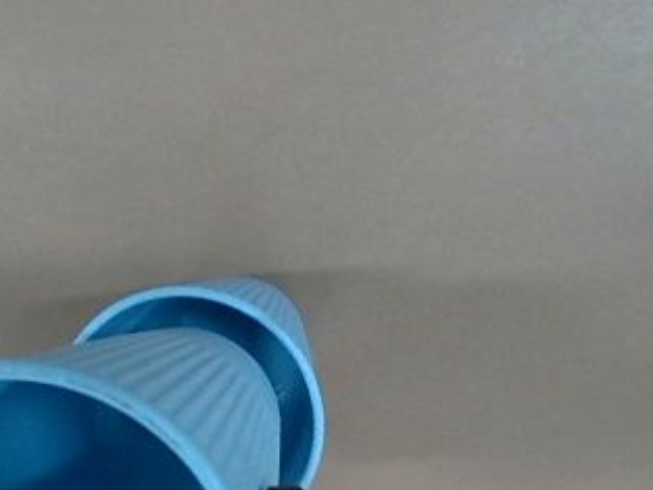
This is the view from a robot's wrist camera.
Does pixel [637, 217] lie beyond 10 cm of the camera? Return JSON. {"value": true}
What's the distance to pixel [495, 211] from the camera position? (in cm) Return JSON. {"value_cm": 34.0}
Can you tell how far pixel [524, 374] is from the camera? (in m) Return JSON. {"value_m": 0.349}
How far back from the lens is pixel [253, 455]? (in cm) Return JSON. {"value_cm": 16.8}
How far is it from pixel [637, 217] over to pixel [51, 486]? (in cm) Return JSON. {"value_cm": 24.9}
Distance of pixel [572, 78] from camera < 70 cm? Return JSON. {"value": true}
